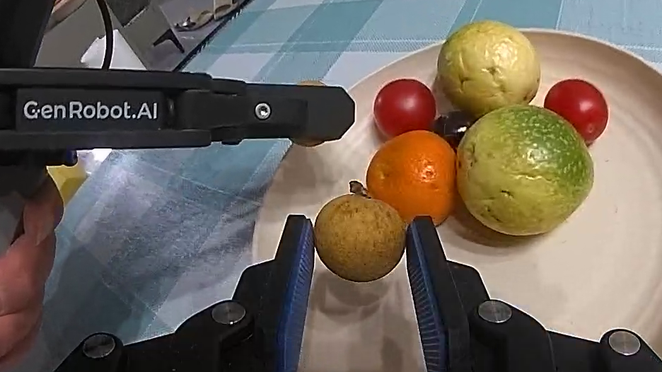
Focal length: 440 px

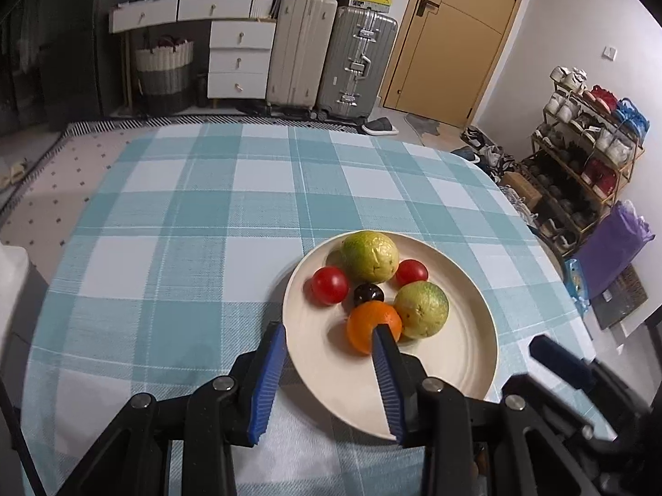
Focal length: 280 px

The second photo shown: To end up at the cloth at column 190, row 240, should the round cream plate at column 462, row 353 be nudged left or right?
left

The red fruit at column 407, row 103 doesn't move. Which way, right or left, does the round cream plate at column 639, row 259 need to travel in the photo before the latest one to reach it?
left

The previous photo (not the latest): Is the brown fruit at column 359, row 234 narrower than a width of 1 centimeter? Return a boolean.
false

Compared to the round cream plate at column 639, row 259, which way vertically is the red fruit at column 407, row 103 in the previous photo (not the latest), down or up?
up

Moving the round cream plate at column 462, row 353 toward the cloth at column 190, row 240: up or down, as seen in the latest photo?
up

